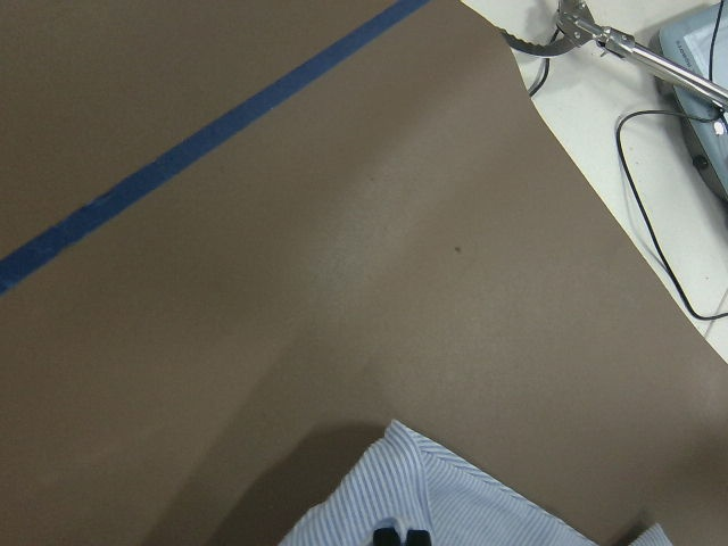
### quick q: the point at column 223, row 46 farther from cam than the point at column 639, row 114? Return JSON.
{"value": false}

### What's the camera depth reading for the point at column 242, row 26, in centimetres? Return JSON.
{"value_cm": 25.5}

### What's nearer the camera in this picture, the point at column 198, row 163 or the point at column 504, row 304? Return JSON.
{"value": "point at column 198, row 163"}

